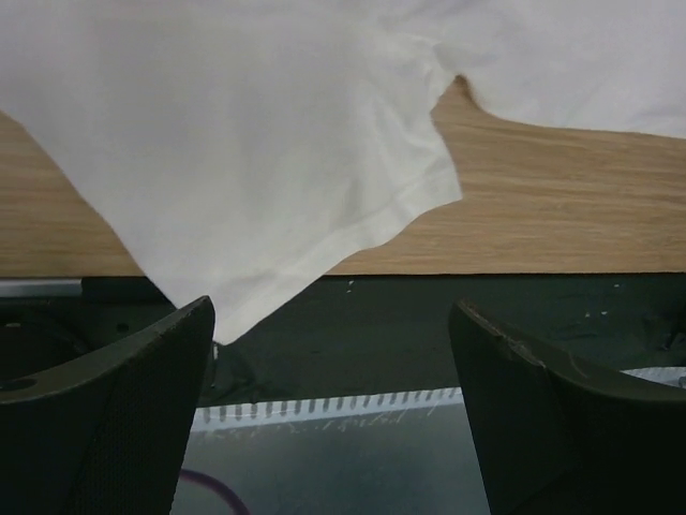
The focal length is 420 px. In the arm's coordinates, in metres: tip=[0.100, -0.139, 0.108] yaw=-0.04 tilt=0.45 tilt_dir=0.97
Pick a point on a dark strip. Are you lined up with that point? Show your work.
Dark strip: at (429, 323)
Where the gripper would land: (290, 205)
Gap right in the picture: about 0.096 m
Gap up in the picture: about -0.100 m
Picture right, in the arm's axes = (cos(yaw), sin(yaw)) = (cos(-0.04), sin(-0.04)) = (0.999, -0.040)
Picture up, in the arm's axes = (-sin(yaw), cos(yaw)) = (0.040, 0.999)
Move = gap right * picture right + gap up * picture up = 0.096 * (0.999, -0.040) + (-0.100) * (0.040, 0.999) = (0.092, -0.104) m
New position = tip + move = (0.100, -0.139) + (0.092, -0.104) = (0.192, -0.243) m
Length of the move = sqrt(0.092^2 + (-0.104)^2) = 0.139 m
Lined up (within 0.02 m)? 0.139 >= 0.02, so no
